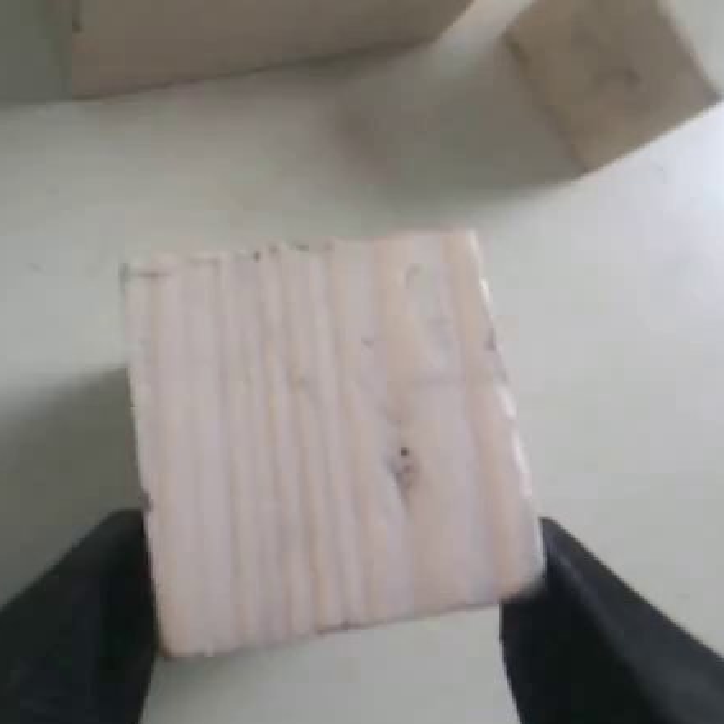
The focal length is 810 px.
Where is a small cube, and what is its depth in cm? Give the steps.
Location: (332, 463)
Endpoints: (300, 244), (357, 626)
Span in the image = √((357 − 300)² + (626 − 244)²) = 386 px
Real span ≈ 4.9 cm
Distance from the camera = focal length × real span ÷ span in the image = 810 × 4.9 ÷ 386 = 10.3 cm
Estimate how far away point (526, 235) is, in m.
0.182
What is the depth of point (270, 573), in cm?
9.5
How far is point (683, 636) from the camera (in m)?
0.086
